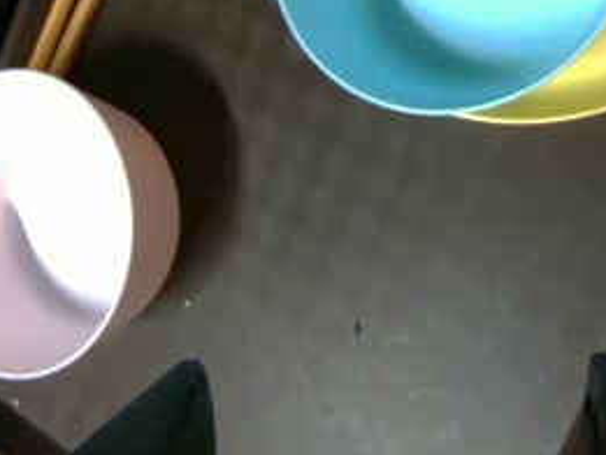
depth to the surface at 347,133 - 11.4 inches
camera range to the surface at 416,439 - 11.2 inches
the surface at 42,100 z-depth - 12.3 inches
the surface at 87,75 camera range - 13.7 inches
